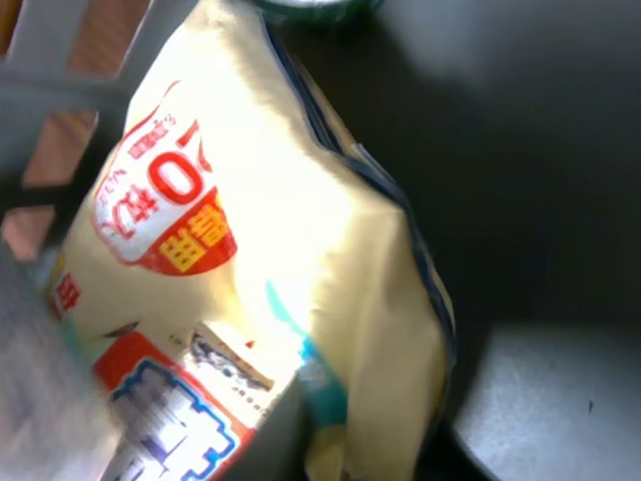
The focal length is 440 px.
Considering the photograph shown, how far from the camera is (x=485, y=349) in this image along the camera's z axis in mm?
104

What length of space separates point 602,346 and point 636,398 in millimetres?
13

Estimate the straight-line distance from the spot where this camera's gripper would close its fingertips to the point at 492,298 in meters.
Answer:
0.042

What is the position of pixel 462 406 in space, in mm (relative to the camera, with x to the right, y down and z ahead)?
(37, 43, 110)

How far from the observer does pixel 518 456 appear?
105mm

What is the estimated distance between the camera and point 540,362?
9.8 cm

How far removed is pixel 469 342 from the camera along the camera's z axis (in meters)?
0.106

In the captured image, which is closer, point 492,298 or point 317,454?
point 317,454

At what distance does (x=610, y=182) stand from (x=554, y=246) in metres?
0.017

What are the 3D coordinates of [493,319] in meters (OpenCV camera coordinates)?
(0.042, 0.019, 0.102)

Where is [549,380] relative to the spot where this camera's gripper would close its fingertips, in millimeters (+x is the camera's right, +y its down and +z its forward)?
(49, -1, 3)

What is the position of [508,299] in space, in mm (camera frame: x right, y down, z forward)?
(45, 14, 100)

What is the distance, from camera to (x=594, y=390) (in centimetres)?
9.3

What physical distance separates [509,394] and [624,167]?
2.29 inches

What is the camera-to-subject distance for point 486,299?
0.102m

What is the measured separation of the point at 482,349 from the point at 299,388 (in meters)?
0.050

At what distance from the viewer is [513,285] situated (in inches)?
3.88

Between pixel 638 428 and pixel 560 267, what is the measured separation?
0.039 meters

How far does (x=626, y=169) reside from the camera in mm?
83

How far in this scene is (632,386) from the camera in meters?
0.090
